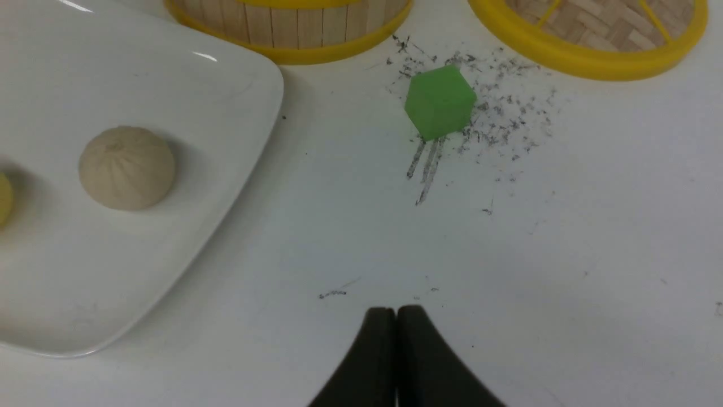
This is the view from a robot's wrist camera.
[request] What's the range from the camera to the beige bun located at <126, 168>?
[reply] 28.8 centimeters
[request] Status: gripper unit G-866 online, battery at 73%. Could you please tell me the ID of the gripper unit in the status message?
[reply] The gripper unit's ID is G-866.
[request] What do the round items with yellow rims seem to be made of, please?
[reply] They seem to be made of bamboo or a similar wood-like material, with yellow edging.
[request] Less than 50 centimeters from the camera: is that where the point at <30, 131> is?
[reply] yes
[request] Tell which is farther away: the plate located at <169, 85> or the point at <96, 260>.
[reply] the plate located at <169, 85>
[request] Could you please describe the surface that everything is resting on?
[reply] A white surface with dark scuff marks
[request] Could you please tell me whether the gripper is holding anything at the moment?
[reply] No, the gripper doesn't appear to be holding anything.
